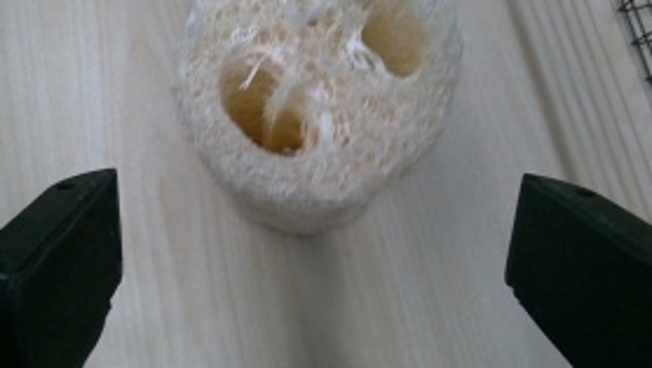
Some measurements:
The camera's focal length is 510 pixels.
between the spot at pixel [397, 160] and the spot at pixel [78, 3] which is further from camera
spot at pixel [78, 3]
between the sponge near [320, 76] and the spot at pixel [174, 355] which is further from camera
spot at pixel [174, 355]
between the spot at pixel [510, 329] and the spot at pixel [299, 172] which is further from camera
spot at pixel [510, 329]
What's the camera depth reading for the spot at pixel [420, 99], in inches? Digits only.
4.1
Find the depth of the spot at pixel [291, 176]. (Unit: inches) Digits only.
3.9
